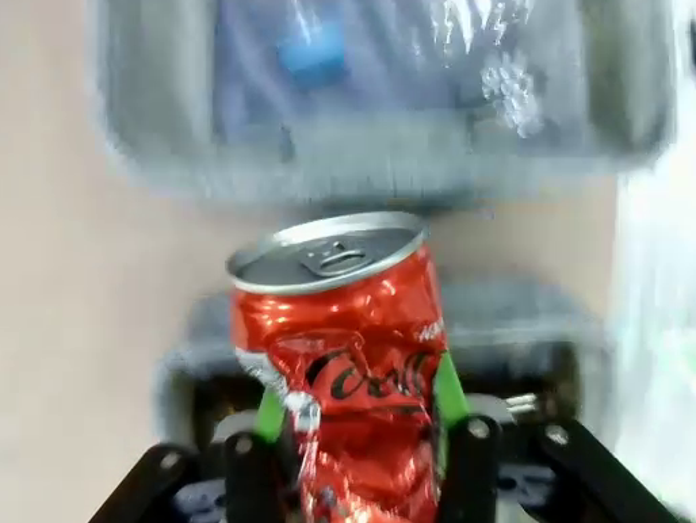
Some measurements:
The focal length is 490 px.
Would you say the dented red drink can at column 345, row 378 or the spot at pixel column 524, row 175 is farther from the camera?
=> The spot at pixel column 524, row 175.
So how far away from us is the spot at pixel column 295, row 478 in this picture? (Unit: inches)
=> About 4.7 in.
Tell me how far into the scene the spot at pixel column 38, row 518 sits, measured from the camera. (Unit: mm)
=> About 321 mm.
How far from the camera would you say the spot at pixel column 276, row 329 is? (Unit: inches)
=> About 4.9 in.
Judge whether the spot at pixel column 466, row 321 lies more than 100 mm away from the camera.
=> Yes.
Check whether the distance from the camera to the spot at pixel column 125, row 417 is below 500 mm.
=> Yes.
